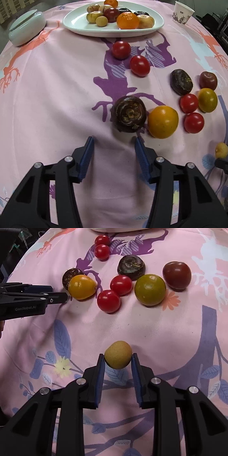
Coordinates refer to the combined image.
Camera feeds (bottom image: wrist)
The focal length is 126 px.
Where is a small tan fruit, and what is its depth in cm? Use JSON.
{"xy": [118, 354], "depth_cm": 10.6}
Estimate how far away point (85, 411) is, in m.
0.13
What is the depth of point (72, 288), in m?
0.17
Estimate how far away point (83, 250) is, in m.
0.24
